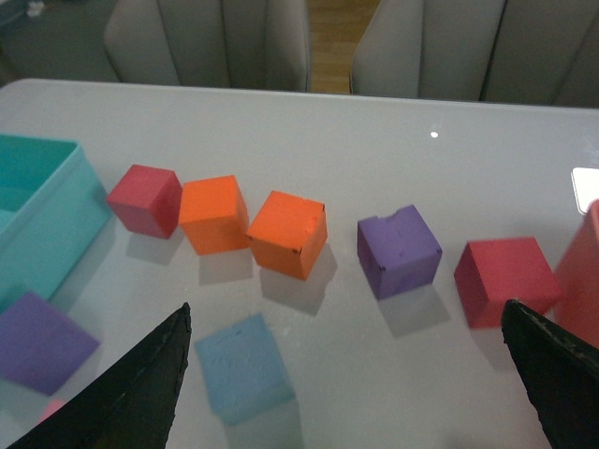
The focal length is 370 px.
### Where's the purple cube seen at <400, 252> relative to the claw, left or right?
Right.

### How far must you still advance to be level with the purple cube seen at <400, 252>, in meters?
Roughly 0.206 m.

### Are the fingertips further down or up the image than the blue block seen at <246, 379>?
Up.

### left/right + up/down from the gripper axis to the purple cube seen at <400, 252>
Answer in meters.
0.082 m to the right, 0.117 m down.

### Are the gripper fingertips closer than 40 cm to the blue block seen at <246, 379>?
Yep.

